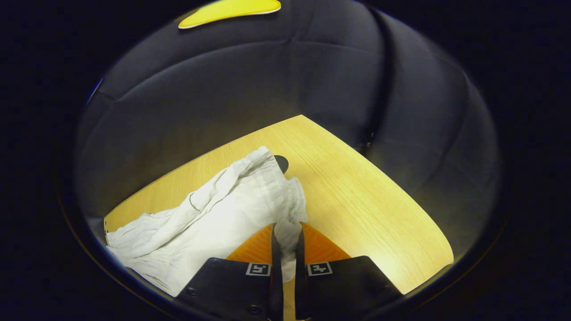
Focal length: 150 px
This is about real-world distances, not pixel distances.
**Question:** How far is pixel <270, 104> away from pixel <178, 135>?
**Answer:** Roughly 21.2 centimetres.

**Question:** I want to know how far pixel <246, 124> is from pixel <393, 199>.
**Answer:** Roughly 33.5 centimetres.

**Question:** What's the camera's distance to pixel <170, 202>?
**Answer:** Roughly 20.8 centimetres.

**Question:** Depth-wise, which is further back, pixel <220, 115> or pixel <270, 104>?
**Answer:** Pixel <270, 104>.

**Question:** Is it the case that pixel <287, 163> is closer to the camera than pixel <246, 124>? True or false?
**Answer:** True.

**Question:** What depth would a depth sensor at the camera report for pixel <393, 199>?
**Answer:** Roughly 16.8 centimetres.

